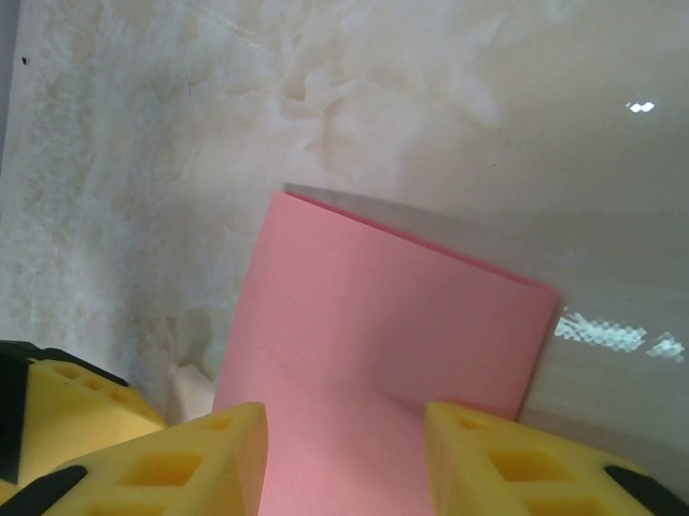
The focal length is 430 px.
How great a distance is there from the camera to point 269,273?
0.145 metres

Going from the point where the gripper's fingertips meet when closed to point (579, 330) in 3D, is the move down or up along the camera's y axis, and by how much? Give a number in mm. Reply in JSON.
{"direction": "up", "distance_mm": 22}

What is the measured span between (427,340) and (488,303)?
0.058 ft

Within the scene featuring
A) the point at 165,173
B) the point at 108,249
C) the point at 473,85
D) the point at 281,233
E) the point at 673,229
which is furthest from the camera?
the point at 108,249

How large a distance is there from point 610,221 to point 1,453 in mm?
208

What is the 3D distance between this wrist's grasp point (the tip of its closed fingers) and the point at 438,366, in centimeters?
2.5

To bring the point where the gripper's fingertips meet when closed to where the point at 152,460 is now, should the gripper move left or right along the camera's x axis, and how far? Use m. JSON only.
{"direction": "left", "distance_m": 0.033}

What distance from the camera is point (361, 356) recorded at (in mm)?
115

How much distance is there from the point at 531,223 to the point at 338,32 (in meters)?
0.089

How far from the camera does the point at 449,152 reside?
104 millimetres

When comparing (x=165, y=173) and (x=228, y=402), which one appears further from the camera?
(x=165, y=173)

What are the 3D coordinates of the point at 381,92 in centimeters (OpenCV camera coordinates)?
(1.0, -4.8, 12.0)

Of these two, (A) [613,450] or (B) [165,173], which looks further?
(B) [165,173]

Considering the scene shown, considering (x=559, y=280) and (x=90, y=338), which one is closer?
(x=559, y=280)

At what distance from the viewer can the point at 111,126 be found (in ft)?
0.866

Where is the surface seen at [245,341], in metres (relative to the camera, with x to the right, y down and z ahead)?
(-0.035, 0.028, 0.151)

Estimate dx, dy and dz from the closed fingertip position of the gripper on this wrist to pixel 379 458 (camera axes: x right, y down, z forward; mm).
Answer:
(8, 16, 16)

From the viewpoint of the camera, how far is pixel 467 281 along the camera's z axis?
0.317 ft

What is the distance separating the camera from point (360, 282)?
11.7cm

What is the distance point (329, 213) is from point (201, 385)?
0.306 feet

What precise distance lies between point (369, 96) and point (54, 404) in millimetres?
158

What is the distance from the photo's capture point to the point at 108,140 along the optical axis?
266 mm

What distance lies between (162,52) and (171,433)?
0.707 ft

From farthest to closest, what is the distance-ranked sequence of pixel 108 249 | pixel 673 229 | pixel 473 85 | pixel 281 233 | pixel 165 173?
pixel 108 249 → pixel 165 173 → pixel 281 233 → pixel 473 85 → pixel 673 229

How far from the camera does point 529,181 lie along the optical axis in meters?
0.091

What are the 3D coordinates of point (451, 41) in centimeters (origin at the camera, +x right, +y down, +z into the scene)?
(2.7, -5.6, 10.6)

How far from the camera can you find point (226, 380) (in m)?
0.157
